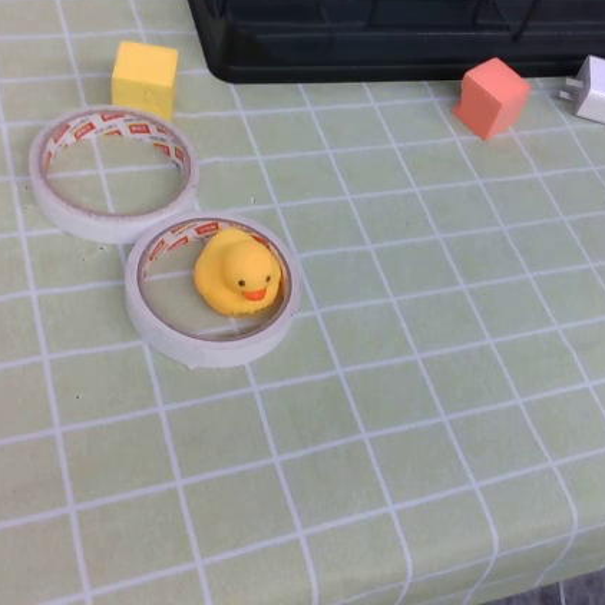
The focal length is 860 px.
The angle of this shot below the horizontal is 54 deg.
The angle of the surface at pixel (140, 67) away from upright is 87 deg.
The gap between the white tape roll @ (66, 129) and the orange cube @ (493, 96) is 7.7 in.
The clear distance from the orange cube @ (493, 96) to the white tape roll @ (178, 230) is 7.6 in.
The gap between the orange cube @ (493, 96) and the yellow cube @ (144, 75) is 7.6 in.
